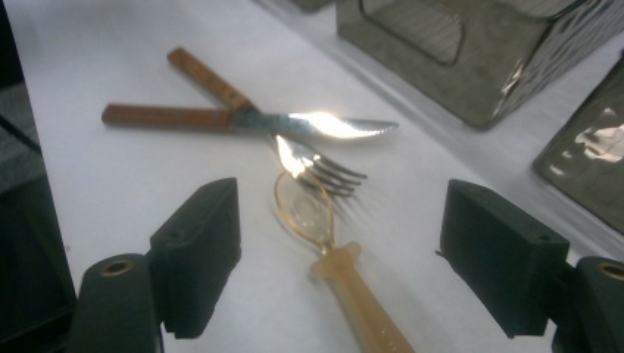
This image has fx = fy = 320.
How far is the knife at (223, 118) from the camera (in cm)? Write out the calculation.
Physical span ≈ 19.9 cm
Edge pixels: (105, 111), (391, 129)
Span in pixels = √((391 − 105)² + (129 − 111)²) = 287 px
Distance = focal length × physical span / span in pixels = 320 × 19.9 / 287 = 22.2 cm
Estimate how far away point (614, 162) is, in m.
0.145
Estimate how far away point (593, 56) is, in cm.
23.2
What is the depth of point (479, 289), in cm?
8.3
